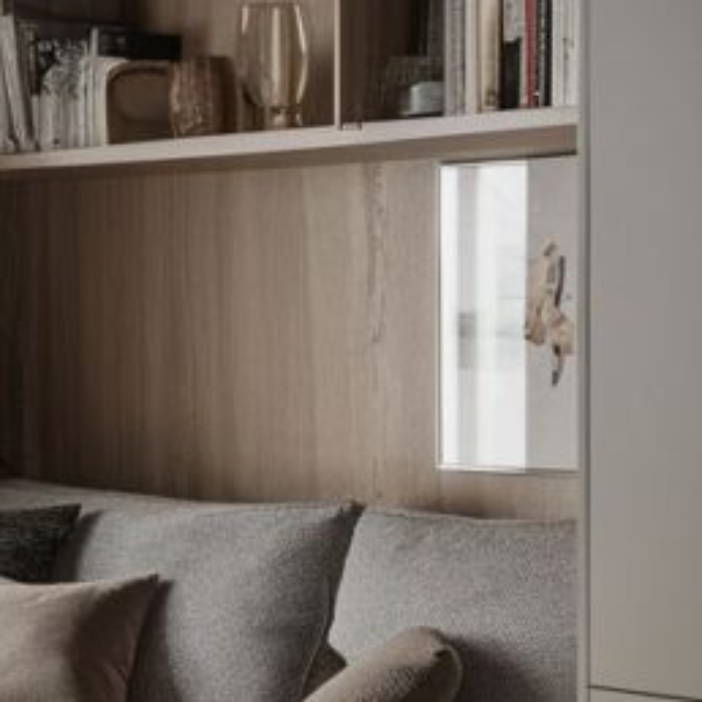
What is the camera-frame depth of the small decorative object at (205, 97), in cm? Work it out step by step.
Opposite edges: (201, 53), (201, 139)
Actual span across the line of sight ≈ 14.6 cm
Span in the image = 139 - 53 = 86 px
Focal length ≈ 2410 px
Depth = focal length · actual span / span in the image = 2410 · 14.6 / 86 = 409.1 cm
